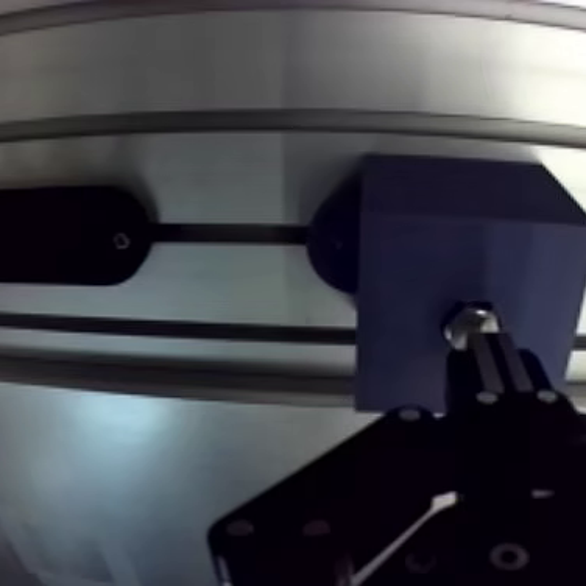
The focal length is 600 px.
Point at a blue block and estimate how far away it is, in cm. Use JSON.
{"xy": [479, 234], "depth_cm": 17.8}
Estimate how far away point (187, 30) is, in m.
0.209
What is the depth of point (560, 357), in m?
0.198
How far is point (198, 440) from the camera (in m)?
0.293
